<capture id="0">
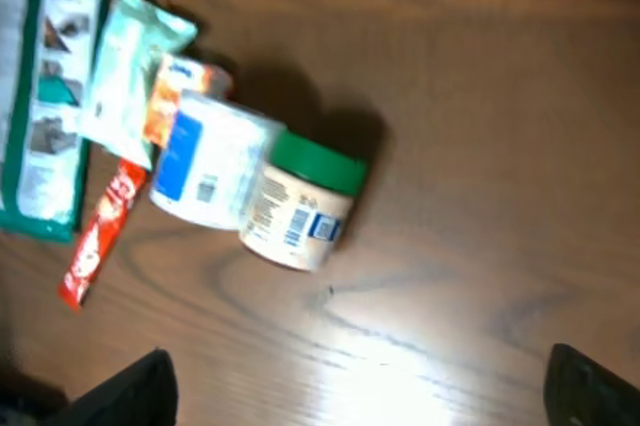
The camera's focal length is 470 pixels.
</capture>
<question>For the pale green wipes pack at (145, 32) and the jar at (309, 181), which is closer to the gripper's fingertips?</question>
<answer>The jar.</answer>
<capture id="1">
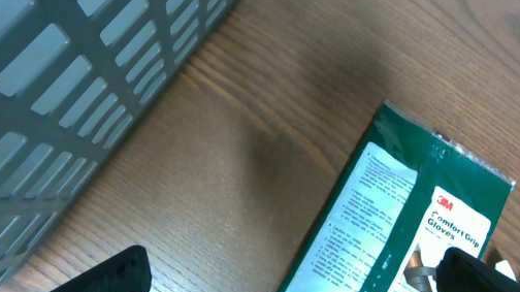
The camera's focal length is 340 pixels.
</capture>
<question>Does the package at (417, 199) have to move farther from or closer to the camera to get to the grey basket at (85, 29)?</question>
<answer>Closer.</answer>
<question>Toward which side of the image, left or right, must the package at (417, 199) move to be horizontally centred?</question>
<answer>Left.</answer>
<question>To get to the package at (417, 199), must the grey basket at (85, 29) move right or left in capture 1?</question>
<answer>Right.</answer>
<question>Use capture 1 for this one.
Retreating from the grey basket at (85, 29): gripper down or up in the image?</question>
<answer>Down.</answer>
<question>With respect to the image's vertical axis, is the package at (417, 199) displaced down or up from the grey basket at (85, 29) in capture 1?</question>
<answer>Down.</answer>
